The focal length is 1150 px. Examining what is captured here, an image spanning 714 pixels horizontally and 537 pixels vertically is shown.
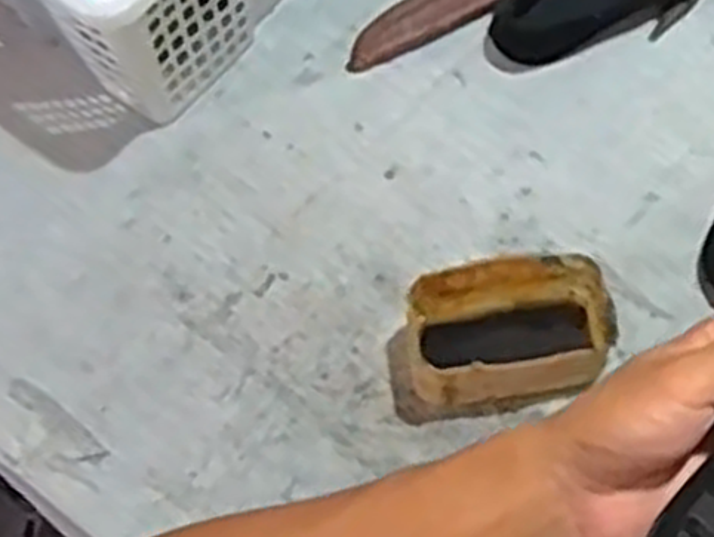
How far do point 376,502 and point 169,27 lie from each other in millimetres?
439

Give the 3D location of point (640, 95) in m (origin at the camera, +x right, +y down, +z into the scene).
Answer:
(0.210, -0.128, 0.837)

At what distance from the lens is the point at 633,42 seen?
2.815ft

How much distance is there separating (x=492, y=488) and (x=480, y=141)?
1.502ft

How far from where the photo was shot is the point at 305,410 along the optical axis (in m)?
0.749

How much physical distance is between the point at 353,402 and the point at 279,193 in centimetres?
16.5

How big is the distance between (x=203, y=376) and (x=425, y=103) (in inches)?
10.18

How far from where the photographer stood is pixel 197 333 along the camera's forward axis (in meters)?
0.777

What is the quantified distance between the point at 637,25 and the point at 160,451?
0.468 metres

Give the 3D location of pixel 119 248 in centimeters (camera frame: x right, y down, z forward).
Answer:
(-16.0, -1.2, 80.9)

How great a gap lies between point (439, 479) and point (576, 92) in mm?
488

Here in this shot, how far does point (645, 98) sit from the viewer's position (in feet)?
2.739

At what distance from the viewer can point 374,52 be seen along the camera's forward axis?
0.865 m

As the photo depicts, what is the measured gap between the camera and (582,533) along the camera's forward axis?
1.333 ft

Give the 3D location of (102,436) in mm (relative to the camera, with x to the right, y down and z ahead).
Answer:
(-160, 108, 748)

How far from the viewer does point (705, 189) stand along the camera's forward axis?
792 millimetres

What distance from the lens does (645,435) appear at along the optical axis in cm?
38.2

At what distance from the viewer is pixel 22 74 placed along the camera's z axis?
88.5cm
